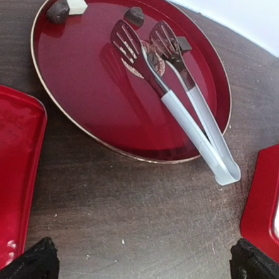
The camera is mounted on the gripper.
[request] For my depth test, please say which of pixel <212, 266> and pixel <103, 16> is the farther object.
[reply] Pixel <103, 16>
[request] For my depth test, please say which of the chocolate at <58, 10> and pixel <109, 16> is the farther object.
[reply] Pixel <109, 16>
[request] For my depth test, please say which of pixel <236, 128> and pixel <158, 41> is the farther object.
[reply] Pixel <236, 128>
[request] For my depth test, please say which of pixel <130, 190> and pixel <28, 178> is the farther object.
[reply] Pixel <130, 190>
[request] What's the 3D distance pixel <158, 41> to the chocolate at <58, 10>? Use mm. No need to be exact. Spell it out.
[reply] One hundred forty-five millimetres
